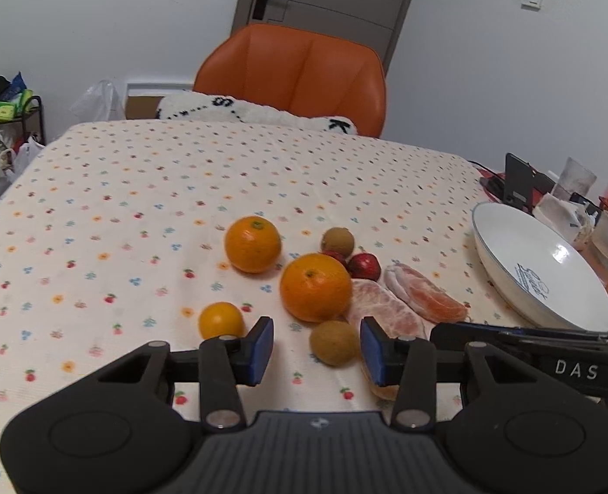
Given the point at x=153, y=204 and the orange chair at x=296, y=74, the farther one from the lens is the orange chair at x=296, y=74.
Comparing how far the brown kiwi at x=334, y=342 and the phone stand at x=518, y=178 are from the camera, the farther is the phone stand.
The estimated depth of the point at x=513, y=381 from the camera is 2.8 inches.
